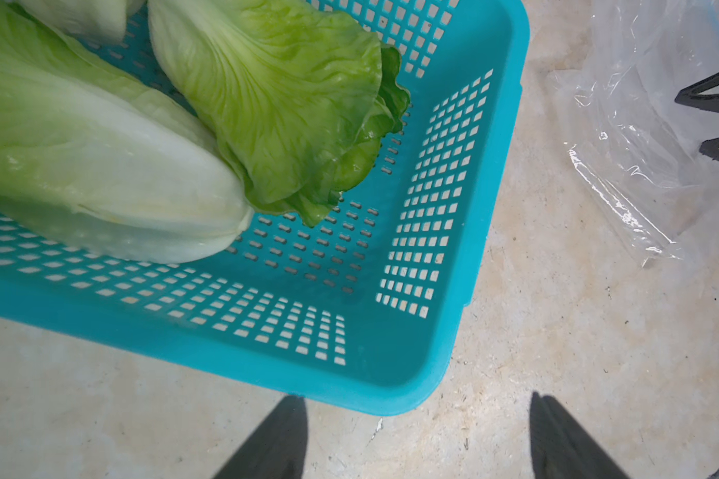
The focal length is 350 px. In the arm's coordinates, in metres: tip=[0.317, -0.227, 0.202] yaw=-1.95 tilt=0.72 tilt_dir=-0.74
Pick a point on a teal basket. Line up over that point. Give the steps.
Teal basket: at (519, 43)
Going straight down, the gripper lands at: (349, 339)
Error right in the picture ≈ 0.100 m
Error up in the picture ≈ 0.178 m
Picture right, in the arm's axes = (cos(yaw), sin(yaw)) = (cos(-1.95), sin(-1.95)) = (-0.370, -0.929)
Picture up, in the arm's axes = (-sin(yaw), cos(yaw)) = (0.929, -0.370)
Move = error right * picture right + error up * picture up = 0.100 * (-0.370, -0.929) + 0.178 * (0.929, -0.370) = (0.128, -0.159) m
Target = tip + move = (0.317, -0.227) + (0.128, -0.159) = (0.445, -0.386) m
Distance to move = sqrt(0.128^2 + (-0.159)^2) = 0.204 m
Lined up to begin with (within 0.02 m)? 0.204 >= 0.02, so no
